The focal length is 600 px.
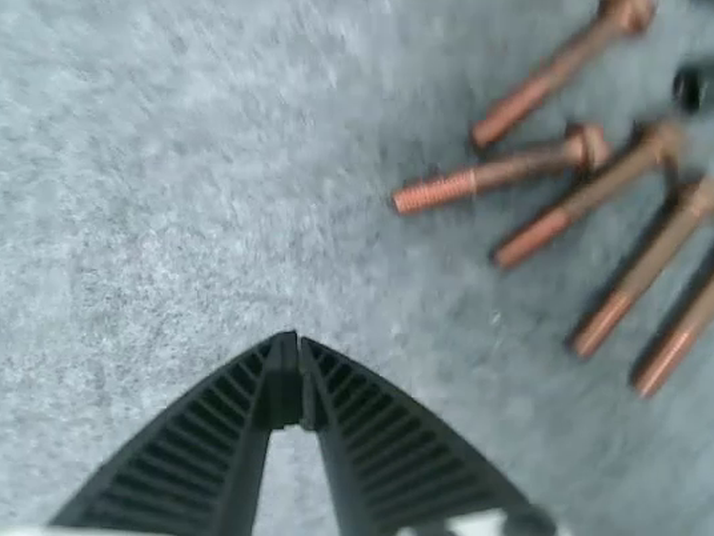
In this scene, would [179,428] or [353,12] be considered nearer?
[179,428]

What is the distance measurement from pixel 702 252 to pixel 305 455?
15.8cm

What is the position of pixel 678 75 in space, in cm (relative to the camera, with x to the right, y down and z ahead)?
(11.4, -6.8, 21.6)

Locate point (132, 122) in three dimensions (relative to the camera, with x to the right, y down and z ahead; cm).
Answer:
(-8.3, -5.4, 21.8)

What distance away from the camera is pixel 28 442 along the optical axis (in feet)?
0.73

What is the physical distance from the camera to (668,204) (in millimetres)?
217

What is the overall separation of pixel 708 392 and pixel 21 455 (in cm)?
24.9

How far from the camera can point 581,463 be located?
0.721 ft

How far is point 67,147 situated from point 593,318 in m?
0.20

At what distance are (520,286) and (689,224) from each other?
0.06 m

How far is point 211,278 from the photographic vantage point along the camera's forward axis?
0.22 m

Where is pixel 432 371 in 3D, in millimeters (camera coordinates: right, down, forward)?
(27, 37, 219)

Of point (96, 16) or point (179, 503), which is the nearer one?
point (179, 503)

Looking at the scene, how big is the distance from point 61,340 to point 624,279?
202 millimetres

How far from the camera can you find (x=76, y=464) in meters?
0.22

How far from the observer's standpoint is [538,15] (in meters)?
0.22

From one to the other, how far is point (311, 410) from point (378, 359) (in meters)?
0.11

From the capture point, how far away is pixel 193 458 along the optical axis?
94mm

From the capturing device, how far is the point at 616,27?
206 millimetres

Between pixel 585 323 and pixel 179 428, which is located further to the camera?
pixel 585 323

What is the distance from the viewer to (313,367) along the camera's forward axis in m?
0.12
